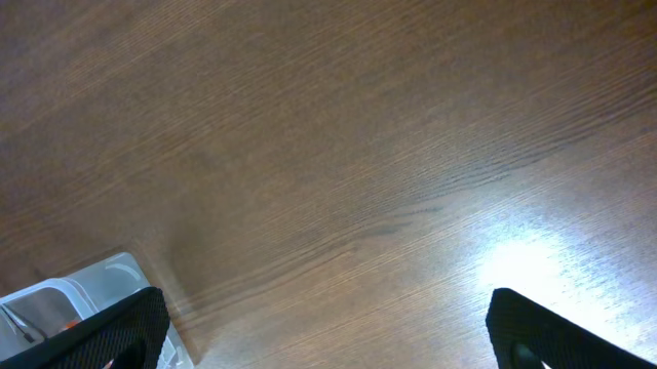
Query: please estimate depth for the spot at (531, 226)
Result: 345 millimeters
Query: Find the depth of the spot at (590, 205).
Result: 340 millimeters
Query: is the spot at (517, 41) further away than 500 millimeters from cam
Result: no
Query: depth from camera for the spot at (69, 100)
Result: 340 millimeters
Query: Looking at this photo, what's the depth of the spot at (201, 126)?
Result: 340 millimeters
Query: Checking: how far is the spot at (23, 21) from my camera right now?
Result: 329 millimeters
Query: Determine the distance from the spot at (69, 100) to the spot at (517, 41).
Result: 453 millimeters
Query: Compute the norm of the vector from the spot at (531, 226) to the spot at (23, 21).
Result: 555 millimeters
